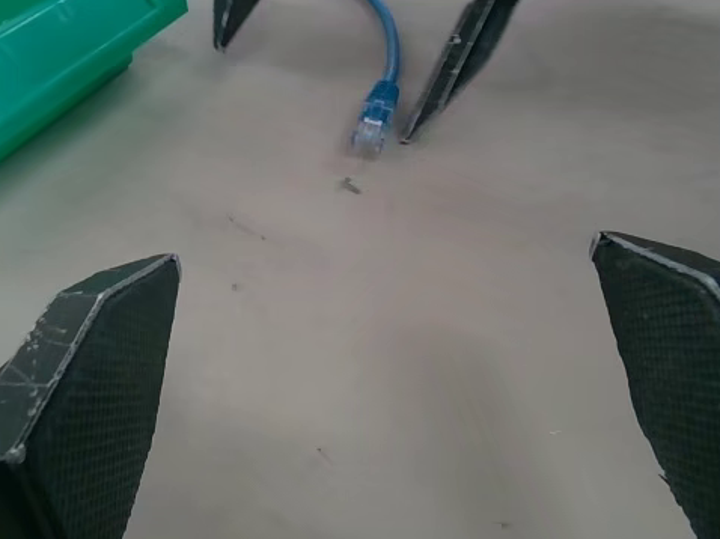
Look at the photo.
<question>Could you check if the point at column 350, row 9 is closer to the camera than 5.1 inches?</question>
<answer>nope</answer>
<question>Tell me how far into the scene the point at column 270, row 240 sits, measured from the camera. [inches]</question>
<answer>around 6.6 inches</answer>
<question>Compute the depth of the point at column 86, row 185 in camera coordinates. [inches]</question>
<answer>around 7.2 inches</answer>
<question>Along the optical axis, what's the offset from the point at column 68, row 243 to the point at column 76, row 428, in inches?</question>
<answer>around -4.0 inches</answer>
